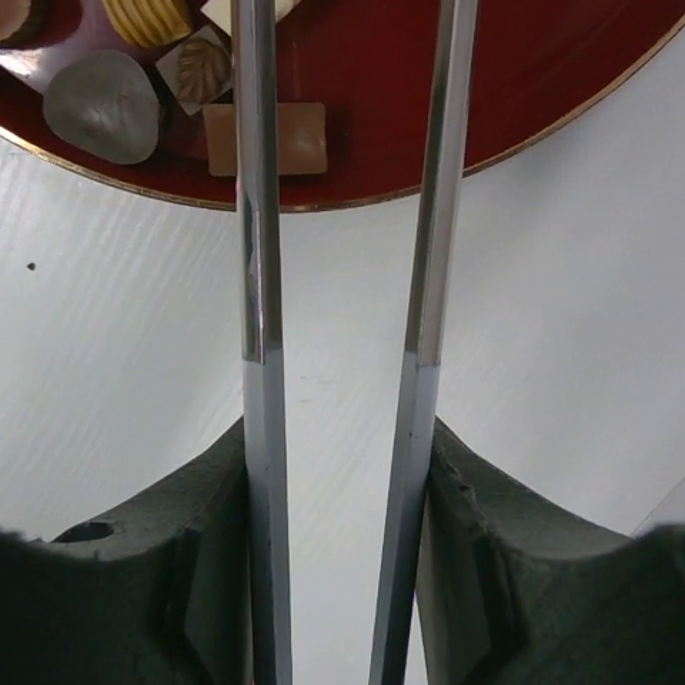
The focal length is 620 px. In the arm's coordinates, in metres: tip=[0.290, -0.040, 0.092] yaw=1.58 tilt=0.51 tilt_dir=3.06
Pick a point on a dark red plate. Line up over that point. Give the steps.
Dark red plate: pixel (560, 50)
Going straight down, the gripper lands at: (329, 304)
Gap right in the image ~ 0.072 m
Gap up in the image ~ 0.085 m
Image right, in the arm's axes = (cos(yaw), sin(yaw)) = (cos(1.58), sin(1.58)) = (-0.009, 1.000)
Image up, in the arm's axes = (-sin(yaw), cos(yaw)) = (-1.000, -0.009)
Move = gap right * image right + gap up * image up = 0.072 * (-0.009, 1.000) + 0.085 * (-1.000, -0.009) = (-0.086, 0.071) m
New position = tip + move = (0.290, -0.040) + (-0.086, 0.071) = (0.204, 0.031) m
Distance to move = sqrt((-0.086)**2 + 0.071**2) = 0.112 m
Already lined up (within 0.02 m)? 0.112 >= 0.02, so no
